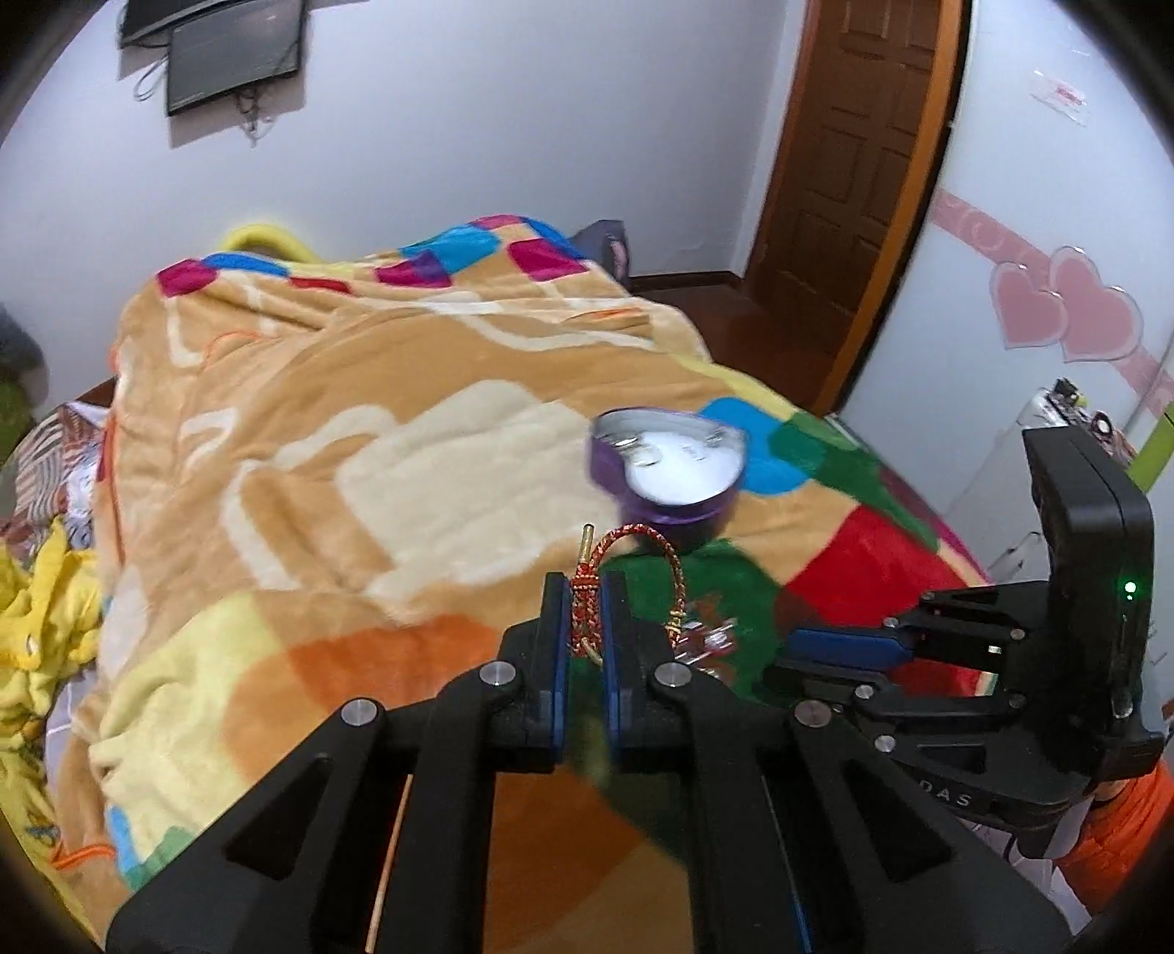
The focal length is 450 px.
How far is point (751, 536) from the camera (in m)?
0.25
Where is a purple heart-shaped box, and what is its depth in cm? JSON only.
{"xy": [690, 525], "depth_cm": 22.9}
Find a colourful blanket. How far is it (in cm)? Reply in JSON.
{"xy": [344, 481], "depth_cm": 25.4}
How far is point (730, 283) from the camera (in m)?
2.12
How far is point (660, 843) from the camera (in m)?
0.12
